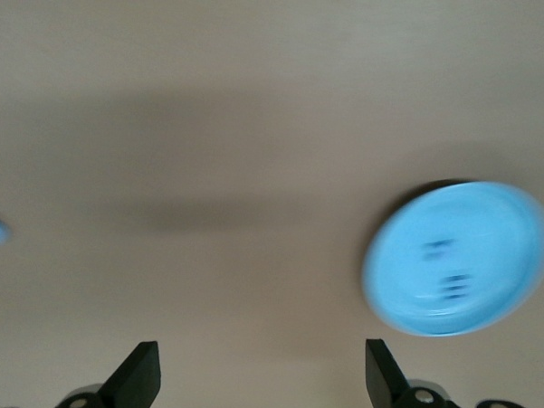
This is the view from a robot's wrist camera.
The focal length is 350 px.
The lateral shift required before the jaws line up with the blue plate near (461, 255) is 8.5 inches to the right.
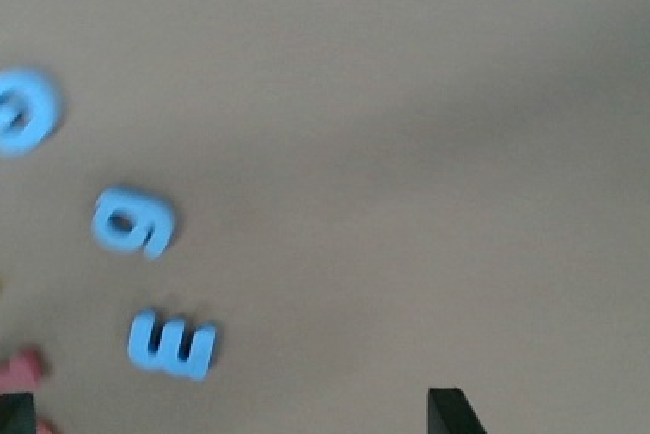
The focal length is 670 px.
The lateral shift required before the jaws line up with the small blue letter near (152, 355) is 1.7 inches to the left.
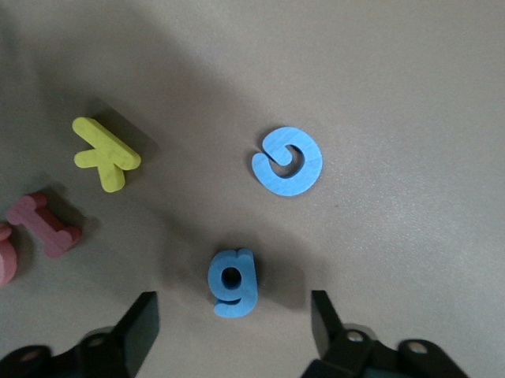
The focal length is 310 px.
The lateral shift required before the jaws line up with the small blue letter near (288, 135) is 1.0 inches to the right.
